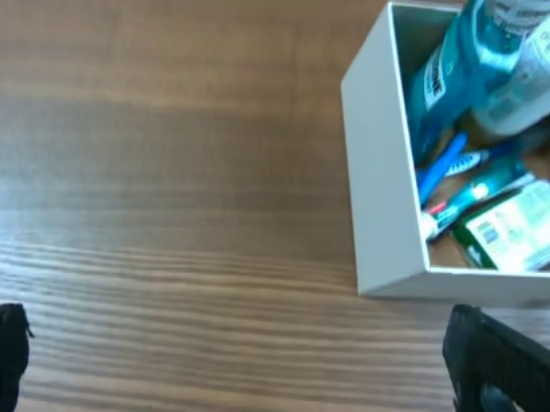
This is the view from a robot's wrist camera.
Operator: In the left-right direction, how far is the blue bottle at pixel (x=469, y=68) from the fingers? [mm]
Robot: 138mm right
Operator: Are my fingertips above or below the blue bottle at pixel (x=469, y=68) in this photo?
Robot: below
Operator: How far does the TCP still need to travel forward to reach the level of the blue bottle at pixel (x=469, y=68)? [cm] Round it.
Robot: 19cm
